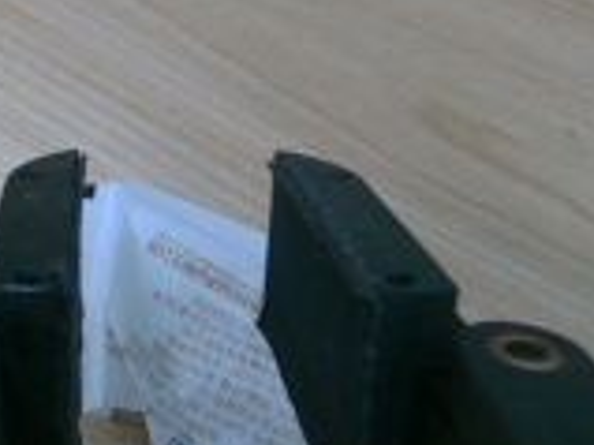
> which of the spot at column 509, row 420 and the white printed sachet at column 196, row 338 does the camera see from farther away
My answer is the white printed sachet at column 196, row 338.
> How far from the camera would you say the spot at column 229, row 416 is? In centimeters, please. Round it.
Looks like 14 centimeters.
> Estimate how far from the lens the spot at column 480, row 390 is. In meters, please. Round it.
Its depth is about 0.07 meters.
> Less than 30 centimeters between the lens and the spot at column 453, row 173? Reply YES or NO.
YES
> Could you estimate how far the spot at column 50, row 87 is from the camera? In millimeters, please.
162 millimeters, roughly.
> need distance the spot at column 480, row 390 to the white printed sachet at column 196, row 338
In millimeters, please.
77 millimeters
